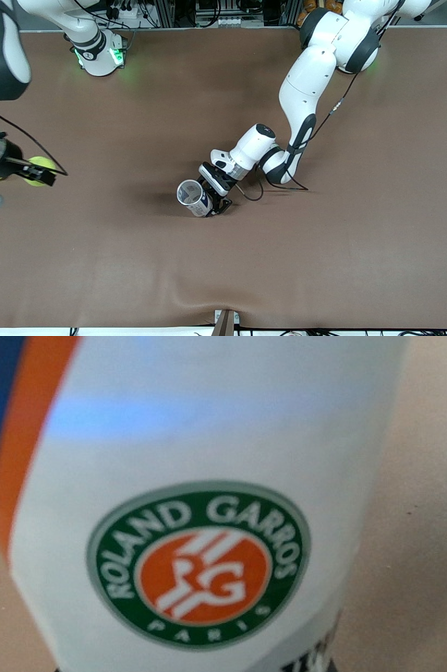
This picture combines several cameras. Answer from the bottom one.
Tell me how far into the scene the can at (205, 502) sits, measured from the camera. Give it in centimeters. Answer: 5.8 cm
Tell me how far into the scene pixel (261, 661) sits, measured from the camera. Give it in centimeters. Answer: 7.9 cm
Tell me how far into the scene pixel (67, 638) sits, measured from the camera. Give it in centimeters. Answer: 7.9 cm
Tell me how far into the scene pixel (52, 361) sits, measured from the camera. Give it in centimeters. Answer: 4.9 cm
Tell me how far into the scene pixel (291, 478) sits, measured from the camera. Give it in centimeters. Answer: 6.0 cm
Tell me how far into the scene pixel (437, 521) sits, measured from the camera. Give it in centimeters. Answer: 22.3 cm
